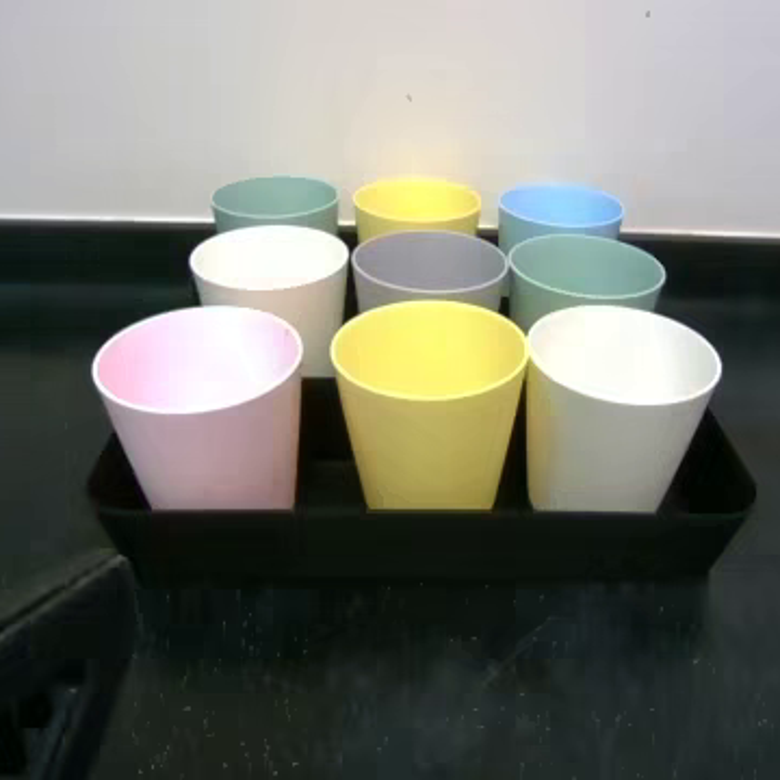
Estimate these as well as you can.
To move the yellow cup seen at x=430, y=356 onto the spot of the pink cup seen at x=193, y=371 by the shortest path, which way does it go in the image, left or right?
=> Left.
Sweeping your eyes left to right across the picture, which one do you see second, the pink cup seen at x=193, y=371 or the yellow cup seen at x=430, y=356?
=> The yellow cup.
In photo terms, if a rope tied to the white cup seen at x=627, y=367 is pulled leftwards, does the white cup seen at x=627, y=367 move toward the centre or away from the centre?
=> Toward the centre.
